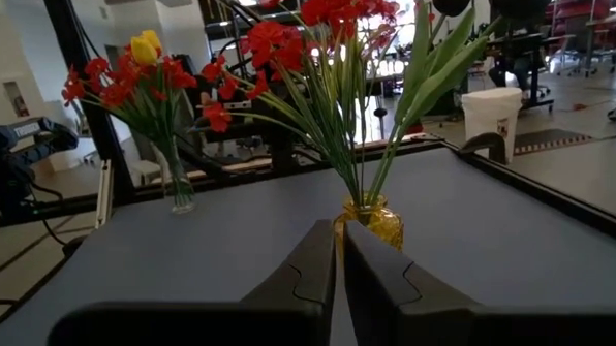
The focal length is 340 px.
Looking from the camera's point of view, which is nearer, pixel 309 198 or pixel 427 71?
pixel 427 71

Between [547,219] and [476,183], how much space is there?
0.145m

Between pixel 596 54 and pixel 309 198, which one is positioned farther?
pixel 596 54

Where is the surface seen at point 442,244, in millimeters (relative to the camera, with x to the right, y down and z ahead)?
(168, 89, 417)

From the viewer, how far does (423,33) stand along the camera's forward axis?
1.009ft

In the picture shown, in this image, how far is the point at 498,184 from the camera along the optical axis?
55.2 centimetres

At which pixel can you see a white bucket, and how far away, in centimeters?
[490,112], 269.3 centimeters

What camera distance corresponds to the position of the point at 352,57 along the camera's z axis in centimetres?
34.5

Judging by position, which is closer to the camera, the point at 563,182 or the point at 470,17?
the point at 470,17

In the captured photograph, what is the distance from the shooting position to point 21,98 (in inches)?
181.49

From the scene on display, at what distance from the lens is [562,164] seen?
8.532ft

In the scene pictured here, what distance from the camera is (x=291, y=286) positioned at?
0.063m

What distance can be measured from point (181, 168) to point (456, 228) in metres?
0.493

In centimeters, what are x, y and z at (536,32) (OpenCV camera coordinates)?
(276.7, -170.0, 402.9)

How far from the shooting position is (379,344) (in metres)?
0.067

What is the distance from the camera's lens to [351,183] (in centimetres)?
33.6

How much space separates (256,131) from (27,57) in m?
5.583

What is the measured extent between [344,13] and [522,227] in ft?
1.124
